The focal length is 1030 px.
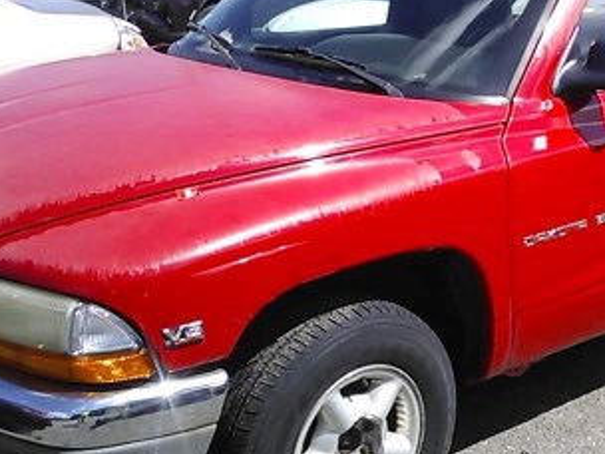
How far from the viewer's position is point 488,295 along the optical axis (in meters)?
3.10

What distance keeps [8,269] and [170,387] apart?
0.47 metres

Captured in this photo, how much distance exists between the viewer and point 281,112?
3.03m

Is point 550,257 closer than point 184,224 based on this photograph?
No

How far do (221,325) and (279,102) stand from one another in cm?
86

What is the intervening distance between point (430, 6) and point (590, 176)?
79 centimetres

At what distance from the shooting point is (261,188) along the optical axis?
2.68 metres

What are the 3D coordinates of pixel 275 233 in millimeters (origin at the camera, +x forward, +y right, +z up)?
(2597, -66, -18)

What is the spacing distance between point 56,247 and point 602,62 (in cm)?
175

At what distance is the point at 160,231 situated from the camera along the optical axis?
251 cm

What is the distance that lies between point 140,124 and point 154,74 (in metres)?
0.61

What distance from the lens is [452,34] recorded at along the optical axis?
11.1ft

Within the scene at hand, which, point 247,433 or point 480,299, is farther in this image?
point 480,299

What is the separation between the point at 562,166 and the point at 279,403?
122cm

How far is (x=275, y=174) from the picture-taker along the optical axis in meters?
2.72

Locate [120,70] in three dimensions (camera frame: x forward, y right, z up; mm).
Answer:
(3654, -630, 543)

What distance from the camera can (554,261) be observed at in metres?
3.26

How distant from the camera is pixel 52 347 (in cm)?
245

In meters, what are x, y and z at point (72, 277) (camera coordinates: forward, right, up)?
(2.44, -0.53, -0.12)

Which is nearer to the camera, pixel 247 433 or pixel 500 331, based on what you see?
pixel 247 433

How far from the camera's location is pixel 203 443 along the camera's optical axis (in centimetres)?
260
